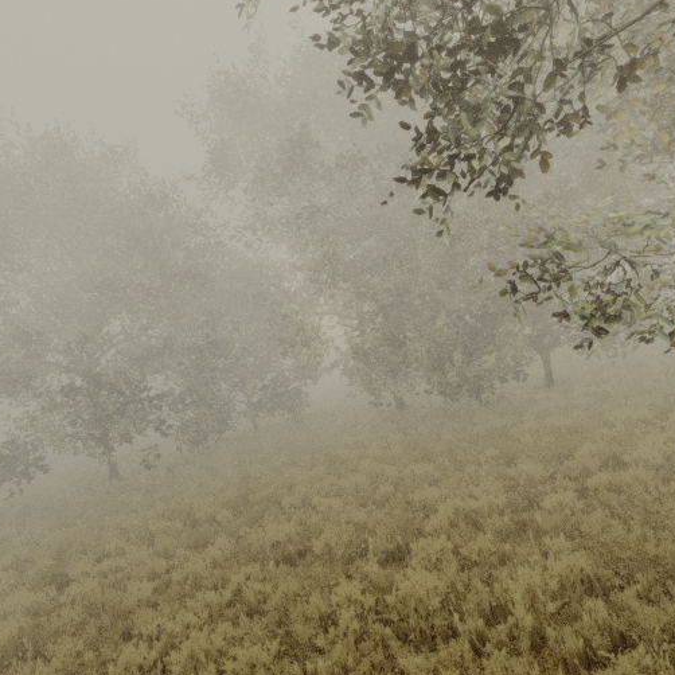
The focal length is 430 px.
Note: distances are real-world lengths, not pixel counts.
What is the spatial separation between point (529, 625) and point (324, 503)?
17.9 ft

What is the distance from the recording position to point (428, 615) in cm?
552

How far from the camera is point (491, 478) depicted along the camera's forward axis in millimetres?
8922

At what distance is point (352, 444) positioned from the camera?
15.2m

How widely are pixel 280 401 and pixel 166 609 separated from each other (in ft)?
56.7

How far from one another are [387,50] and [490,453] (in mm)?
9418

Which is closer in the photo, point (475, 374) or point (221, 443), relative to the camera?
point (475, 374)

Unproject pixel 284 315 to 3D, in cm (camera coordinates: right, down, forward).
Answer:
(-205, -90, 1665)

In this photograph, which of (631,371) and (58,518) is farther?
(631,371)

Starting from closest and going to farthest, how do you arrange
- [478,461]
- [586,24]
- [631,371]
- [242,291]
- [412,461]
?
[586,24]
[478,461]
[412,461]
[631,371]
[242,291]

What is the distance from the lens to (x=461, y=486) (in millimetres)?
9744

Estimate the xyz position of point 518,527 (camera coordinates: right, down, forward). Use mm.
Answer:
(3001, 3130, 7278)

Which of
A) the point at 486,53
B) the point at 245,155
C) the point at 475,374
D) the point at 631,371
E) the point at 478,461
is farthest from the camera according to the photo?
the point at 245,155

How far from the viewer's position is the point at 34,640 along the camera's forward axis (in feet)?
21.9

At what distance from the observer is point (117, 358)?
1738 centimetres

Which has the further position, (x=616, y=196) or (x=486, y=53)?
(x=616, y=196)

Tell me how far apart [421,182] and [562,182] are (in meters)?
12.9

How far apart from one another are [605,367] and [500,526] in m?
16.6

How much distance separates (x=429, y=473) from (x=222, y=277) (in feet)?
59.6

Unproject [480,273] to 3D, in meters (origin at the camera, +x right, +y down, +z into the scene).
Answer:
(5.38, -2.43, 15.94)

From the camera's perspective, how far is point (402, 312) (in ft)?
53.5

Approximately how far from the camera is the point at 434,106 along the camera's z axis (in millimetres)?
3419
